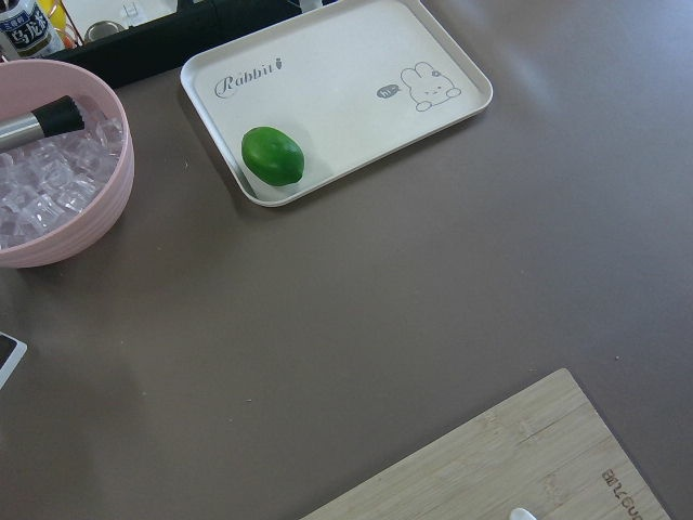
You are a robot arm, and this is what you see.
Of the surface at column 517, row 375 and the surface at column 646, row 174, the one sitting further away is the surface at column 646, row 174.
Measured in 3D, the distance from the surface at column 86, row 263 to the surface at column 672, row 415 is 54.0 cm.
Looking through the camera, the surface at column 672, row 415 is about 42.9 cm away.
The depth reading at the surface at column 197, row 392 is 42.6 cm.
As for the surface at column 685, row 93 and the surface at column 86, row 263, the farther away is the surface at column 685, row 93.
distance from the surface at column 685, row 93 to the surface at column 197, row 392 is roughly 62.1 cm
